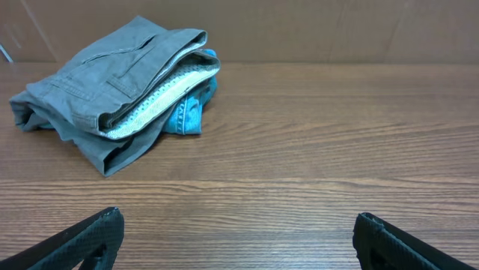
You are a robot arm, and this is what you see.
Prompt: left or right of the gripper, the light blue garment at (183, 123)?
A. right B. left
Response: B.

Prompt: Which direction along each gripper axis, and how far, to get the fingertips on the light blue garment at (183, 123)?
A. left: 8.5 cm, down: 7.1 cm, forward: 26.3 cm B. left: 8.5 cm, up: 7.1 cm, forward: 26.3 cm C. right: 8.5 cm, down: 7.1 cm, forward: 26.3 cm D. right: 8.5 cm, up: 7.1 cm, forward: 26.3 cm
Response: A.

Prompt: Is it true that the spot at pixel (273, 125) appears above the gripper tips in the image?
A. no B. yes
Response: B.

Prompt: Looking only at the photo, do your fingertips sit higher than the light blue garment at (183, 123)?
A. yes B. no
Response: B.

